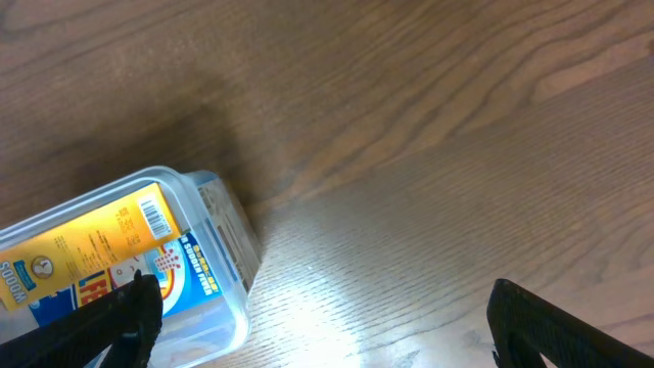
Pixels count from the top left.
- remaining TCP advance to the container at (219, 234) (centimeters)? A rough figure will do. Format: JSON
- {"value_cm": 13}
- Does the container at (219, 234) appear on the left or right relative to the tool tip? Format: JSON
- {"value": "left"}
